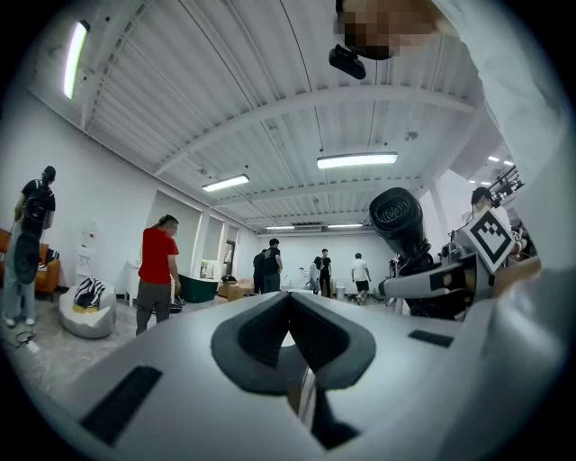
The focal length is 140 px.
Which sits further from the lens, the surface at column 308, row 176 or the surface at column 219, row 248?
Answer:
The surface at column 219, row 248
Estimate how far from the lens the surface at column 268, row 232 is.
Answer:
538 cm
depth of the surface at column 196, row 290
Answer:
268 cm
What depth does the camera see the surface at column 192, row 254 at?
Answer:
337 cm
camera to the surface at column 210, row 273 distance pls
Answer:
414 cm
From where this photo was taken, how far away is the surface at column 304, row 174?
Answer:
257 cm
